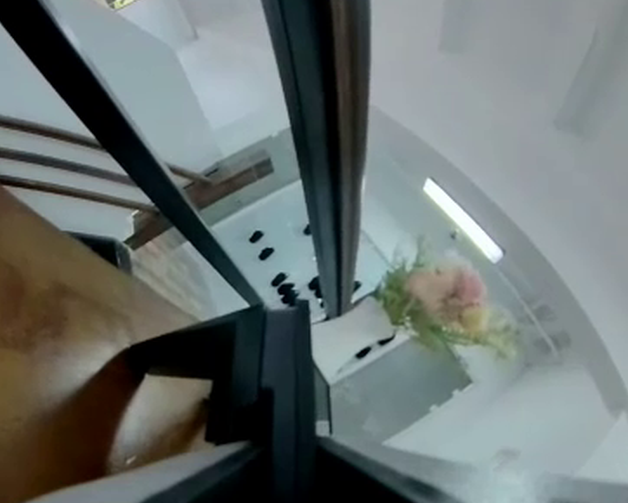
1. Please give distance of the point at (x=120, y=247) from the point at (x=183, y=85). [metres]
1.20 m.
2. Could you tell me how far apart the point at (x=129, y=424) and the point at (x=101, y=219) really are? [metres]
2.02 m.
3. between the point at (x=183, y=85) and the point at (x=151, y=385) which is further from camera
The point at (x=183, y=85).
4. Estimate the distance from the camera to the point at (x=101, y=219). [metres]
1.54 m.
